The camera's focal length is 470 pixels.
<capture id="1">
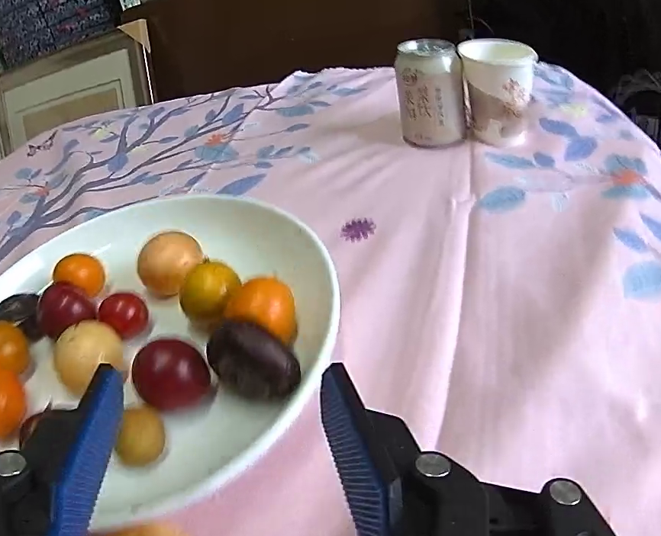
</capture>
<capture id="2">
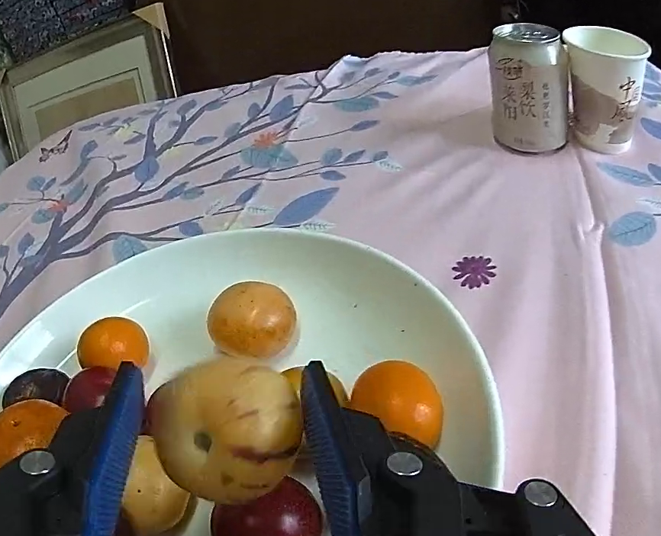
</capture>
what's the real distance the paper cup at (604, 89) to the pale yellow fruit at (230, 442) About 33.5 centimetres.
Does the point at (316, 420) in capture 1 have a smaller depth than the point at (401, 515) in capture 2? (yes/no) No.
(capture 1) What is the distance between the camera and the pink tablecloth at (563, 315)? About 23.5 centimetres.
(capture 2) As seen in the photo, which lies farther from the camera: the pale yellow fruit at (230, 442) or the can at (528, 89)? The can.
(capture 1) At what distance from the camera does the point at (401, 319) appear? About 26.4 centimetres.
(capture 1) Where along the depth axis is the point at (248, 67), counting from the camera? About 115.3 centimetres.
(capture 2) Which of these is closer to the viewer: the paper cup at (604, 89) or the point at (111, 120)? The paper cup at (604, 89).
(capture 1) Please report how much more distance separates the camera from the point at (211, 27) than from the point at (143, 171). About 62.4 centimetres.
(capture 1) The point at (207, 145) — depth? About 50.5 centimetres.
